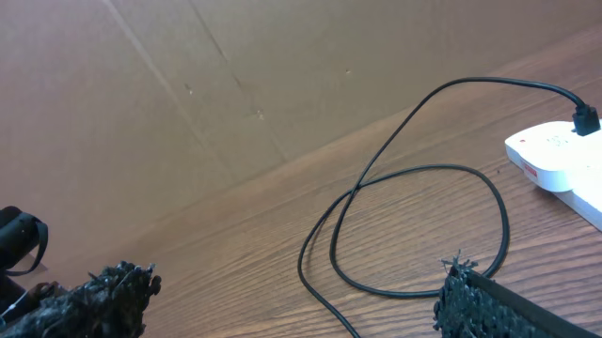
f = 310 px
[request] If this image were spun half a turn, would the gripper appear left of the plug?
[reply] No.
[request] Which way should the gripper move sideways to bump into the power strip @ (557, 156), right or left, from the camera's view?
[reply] Right.
